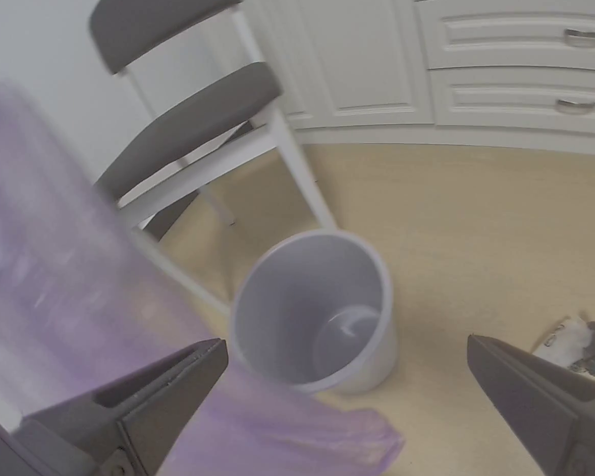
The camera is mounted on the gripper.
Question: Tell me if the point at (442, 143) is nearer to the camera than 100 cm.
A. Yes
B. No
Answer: A.

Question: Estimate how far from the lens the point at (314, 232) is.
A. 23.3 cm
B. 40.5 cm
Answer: B.

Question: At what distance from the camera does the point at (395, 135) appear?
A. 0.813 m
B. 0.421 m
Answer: A.

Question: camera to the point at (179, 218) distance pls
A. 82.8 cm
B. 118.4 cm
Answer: B.

